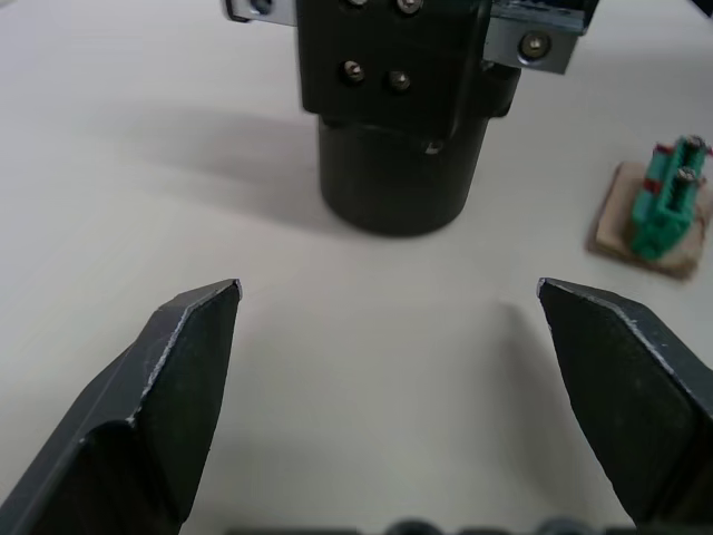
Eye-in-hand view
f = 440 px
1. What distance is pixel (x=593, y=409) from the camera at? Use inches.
Roughly 3.0 in.
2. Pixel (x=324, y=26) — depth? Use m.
0.079 m.
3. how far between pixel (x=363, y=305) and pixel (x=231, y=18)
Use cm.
Roughly 7.1 cm in a straight line.
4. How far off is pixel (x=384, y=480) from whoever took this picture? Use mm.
Roughly 80 mm.
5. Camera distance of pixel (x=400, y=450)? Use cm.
Roughly 8.4 cm.
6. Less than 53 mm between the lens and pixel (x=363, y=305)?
nope
